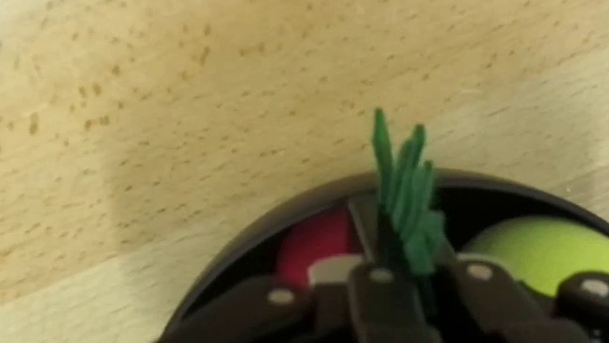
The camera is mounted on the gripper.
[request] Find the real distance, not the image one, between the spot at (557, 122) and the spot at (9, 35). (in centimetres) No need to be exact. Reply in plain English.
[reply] The segment joining the spot at (557, 122) and the spot at (9, 35) has a length of 19cm.
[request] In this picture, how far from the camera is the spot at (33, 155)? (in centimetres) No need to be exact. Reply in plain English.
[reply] The depth of the spot at (33, 155) is 24cm.
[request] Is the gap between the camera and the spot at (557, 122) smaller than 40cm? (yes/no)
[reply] Yes.
